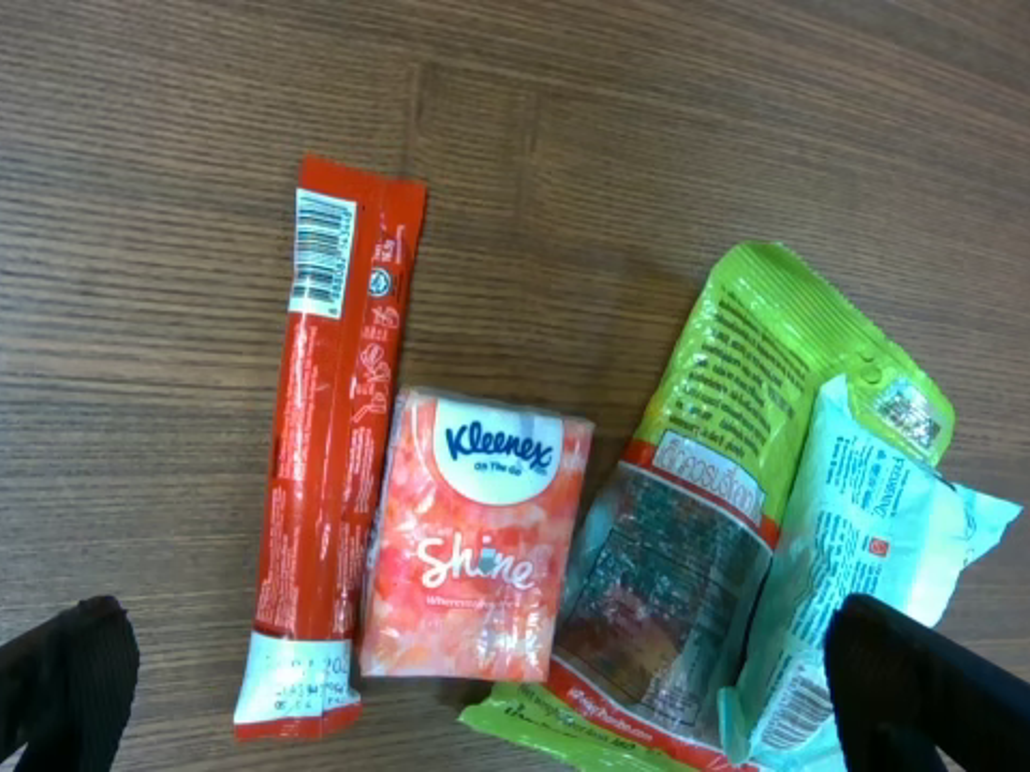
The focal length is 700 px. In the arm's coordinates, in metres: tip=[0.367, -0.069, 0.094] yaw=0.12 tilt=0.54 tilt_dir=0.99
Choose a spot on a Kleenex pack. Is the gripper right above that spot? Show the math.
Kleenex pack: at (473, 535)
Spot straight below the gripper: (353, 497)
Offset right in the image ≈ 0.028 m
Offset up in the image ≈ -0.008 m
Image right, in the arm's axes = (cos(yaw), sin(yaw)) = (cos(0.12), sin(0.12)) = (0.993, 0.120)
Image up, in the arm's axes = (-sin(yaw), cos(yaw)) = (-0.120, 0.993)
Move = offset right * image right + offset up * image up = 0.028 * (0.993, 0.120) + (-0.008) * (-0.120, 0.993) = (0.029, -0.005) m
Target = tip + move = (0.367, -0.069) + (0.029, -0.005) = (0.396, -0.074) m
Distance to move = sqrt(0.029^2 + (-0.005)^2) = 0.029 m
Lined up (within 0.02 m)? 0.029 >= 0.02, so no
